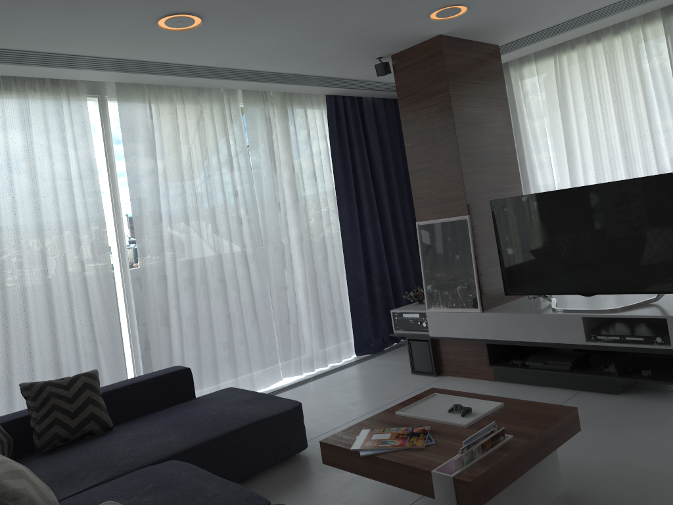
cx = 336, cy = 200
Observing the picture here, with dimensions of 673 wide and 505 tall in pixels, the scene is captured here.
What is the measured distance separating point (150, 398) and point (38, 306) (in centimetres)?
102

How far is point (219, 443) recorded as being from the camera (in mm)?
2950

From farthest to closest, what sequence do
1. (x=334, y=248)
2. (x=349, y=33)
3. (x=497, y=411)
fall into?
(x=334, y=248), (x=349, y=33), (x=497, y=411)

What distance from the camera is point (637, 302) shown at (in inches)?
147

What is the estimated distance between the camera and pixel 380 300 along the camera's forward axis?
232 inches

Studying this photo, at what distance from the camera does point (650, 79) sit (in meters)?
4.66

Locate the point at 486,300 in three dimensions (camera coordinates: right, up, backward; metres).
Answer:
(1.09, -0.72, -4.23)

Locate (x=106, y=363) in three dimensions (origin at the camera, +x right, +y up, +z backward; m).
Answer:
(-1.62, -1.15, -4.09)

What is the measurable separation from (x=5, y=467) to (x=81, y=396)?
132 cm

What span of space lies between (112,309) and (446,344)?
98.1 inches

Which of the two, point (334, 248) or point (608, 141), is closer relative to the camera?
point (608, 141)

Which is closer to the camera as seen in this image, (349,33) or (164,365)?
(349,33)

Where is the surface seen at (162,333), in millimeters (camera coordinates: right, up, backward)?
(-1294, -985, -4321)

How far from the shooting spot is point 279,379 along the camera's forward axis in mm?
4950

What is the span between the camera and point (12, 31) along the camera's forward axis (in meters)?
3.11

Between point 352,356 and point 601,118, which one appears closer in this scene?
point 601,118

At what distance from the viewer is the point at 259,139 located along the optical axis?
5168mm

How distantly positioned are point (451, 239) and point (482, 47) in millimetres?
1581

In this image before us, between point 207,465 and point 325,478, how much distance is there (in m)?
0.60

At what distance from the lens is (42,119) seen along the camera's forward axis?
4.00 m

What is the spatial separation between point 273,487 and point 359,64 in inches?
126

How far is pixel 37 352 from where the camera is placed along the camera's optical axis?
12.5 feet

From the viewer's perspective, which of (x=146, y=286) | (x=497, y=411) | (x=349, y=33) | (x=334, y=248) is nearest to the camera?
(x=497, y=411)
